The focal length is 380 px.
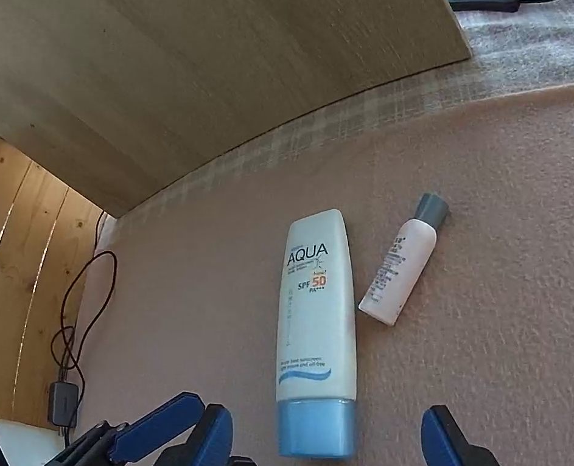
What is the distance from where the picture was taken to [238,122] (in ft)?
1.17

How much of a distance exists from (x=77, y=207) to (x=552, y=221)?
0.70 meters

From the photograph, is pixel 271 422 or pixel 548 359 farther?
pixel 271 422

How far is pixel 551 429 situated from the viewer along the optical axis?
0.366 feet

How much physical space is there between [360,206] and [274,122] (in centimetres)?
15.0

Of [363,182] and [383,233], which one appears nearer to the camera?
[383,233]

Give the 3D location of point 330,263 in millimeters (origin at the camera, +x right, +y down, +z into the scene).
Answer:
(24, 17, 206)

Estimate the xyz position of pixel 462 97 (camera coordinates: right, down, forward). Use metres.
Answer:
(0.113, -0.097, 0.223)

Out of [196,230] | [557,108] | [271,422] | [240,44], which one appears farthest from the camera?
[196,230]

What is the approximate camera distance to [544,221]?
0.15 meters

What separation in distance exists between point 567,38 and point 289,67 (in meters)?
0.21

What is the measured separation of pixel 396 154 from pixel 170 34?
0.22 metres

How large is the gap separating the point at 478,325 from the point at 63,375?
59.0 cm

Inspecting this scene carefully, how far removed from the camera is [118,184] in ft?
1.64

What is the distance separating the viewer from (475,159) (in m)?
0.19

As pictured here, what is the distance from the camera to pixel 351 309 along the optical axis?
0.630 feet

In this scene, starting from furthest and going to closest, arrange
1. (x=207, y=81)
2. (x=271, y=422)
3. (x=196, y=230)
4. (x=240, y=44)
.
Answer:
1. (x=196, y=230)
2. (x=207, y=81)
3. (x=240, y=44)
4. (x=271, y=422)

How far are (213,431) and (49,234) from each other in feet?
2.06

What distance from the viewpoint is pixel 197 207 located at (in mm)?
393

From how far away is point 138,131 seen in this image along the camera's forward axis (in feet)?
1.30

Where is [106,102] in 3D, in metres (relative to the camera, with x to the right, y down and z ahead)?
(-0.198, -0.153, 0.365)

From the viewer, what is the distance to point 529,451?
0.11 meters
